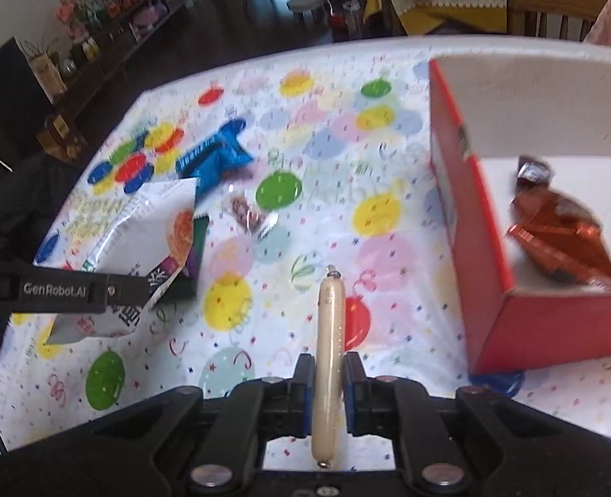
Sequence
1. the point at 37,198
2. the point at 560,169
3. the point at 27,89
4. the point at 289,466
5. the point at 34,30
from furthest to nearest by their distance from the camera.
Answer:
the point at 34,30, the point at 27,89, the point at 37,198, the point at 560,169, the point at 289,466

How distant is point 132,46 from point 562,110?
3.364 metres

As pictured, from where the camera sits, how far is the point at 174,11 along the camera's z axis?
3330 mm

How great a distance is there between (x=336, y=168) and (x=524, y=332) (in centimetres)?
24.2

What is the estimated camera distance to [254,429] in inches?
2.84

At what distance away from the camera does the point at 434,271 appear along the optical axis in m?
0.274

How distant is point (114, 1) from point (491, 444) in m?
3.851

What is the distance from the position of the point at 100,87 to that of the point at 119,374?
2.806 meters

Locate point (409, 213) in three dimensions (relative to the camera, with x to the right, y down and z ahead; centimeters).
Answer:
(8.4, -2.9, 31.2)

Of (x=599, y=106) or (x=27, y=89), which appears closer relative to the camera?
(x=599, y=106)

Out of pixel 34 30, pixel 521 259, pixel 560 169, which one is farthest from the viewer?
pixel 34 30

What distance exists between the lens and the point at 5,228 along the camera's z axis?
19.02 inches

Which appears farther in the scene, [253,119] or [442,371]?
[253,119]

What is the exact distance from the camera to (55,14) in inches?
84.79

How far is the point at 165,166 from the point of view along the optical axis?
436mm

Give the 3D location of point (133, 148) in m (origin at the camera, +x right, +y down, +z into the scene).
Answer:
(-0.234, -0.137, 0.485)

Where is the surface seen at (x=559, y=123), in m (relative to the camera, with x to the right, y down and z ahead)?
(0.225, -0.116, 0.287)

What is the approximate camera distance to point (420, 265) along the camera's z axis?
0.917ft

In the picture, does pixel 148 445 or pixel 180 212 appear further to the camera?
pixel 180 212

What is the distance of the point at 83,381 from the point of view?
285 millimetres

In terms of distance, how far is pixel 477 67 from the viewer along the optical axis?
264 millimetres

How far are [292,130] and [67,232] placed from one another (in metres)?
0.292

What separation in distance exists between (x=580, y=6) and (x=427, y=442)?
3.209 ft
